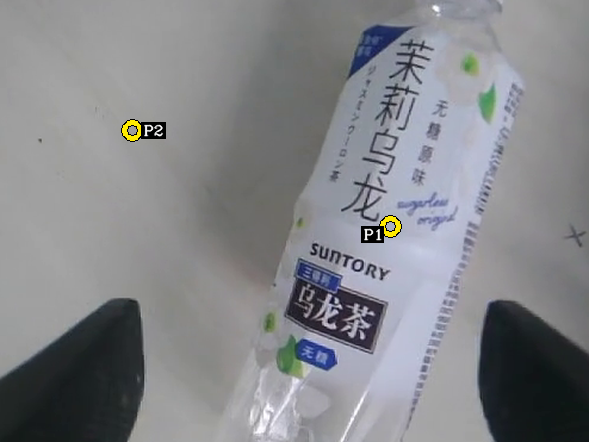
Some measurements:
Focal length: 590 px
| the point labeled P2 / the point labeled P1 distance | 12 centimetres. |
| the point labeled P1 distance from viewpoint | 18 centimetres. |
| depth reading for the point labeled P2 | 24 centimetres. |
